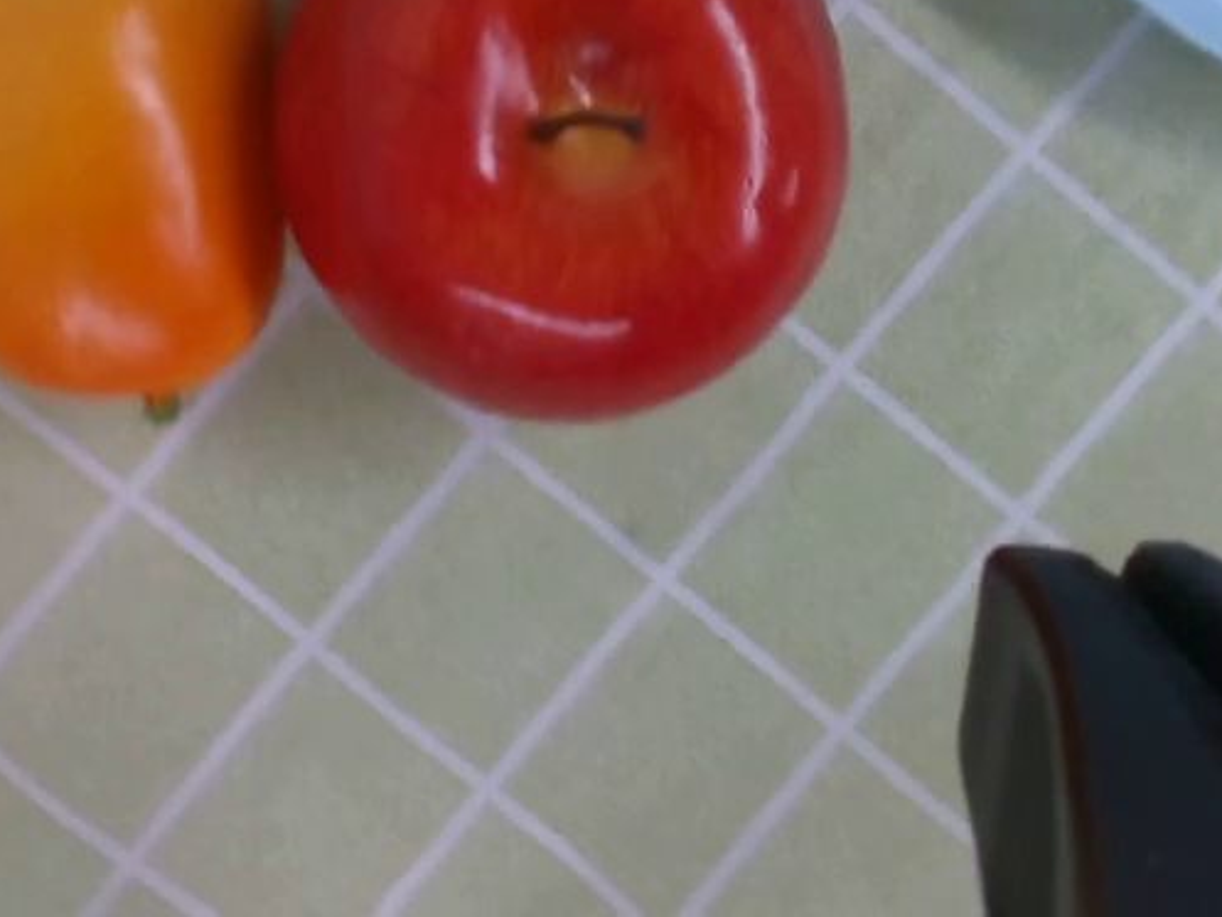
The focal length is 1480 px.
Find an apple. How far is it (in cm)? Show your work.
Pixel: (564, 136)
Edge pixels: (276, 121), (844, 121)
Size in pixels = 844 − 276 = 568 px
True size ≈ 7.4 cm
Depth = focal length × true size ÷ size in pixels = 1480 × 7.4 ÷ 568 = 19.3 cm
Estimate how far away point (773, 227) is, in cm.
18.6
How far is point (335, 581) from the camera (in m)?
0.25
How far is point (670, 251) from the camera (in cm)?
18.5
